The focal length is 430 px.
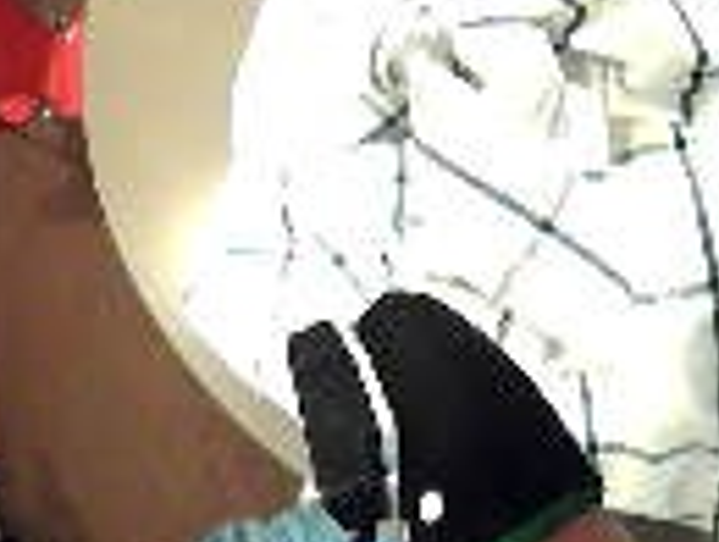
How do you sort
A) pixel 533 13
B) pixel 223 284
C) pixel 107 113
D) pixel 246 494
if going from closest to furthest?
pixel 533 13
pixel 223 284
pixel 107 113
pixel 246 494

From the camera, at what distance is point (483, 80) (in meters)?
0.13

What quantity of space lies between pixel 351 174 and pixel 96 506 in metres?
1.83

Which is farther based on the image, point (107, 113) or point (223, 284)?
point (107, 113)

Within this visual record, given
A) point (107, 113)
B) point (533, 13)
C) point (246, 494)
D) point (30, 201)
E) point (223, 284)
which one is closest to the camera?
point (533, 13)

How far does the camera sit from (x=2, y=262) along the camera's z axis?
1602 millimetres

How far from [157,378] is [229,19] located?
3.973 ft

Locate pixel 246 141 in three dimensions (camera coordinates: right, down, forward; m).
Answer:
(-0.061, -0.072, 0.223)

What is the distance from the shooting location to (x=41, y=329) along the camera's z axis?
1467 mm

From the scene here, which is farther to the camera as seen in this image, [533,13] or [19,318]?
[19,318]

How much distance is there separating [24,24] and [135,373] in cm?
111.2

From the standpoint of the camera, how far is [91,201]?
133.1 centimetres

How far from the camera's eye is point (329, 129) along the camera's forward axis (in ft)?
0.63

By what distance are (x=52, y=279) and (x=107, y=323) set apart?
0.41 m

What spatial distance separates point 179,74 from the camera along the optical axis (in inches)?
10.41

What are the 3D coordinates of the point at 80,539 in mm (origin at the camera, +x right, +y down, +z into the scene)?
(-1152, 1192, 1422)

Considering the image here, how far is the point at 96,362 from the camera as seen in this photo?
1324 mm

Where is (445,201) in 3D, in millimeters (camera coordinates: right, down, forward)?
(28, -22, 136)

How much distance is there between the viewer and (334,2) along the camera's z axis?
0.19 meters

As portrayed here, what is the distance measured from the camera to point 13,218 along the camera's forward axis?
5.122 ft

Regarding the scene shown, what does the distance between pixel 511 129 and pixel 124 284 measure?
1.40 metres

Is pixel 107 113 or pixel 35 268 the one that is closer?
pixel 107 113

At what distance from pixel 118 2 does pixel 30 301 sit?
5.679 feet
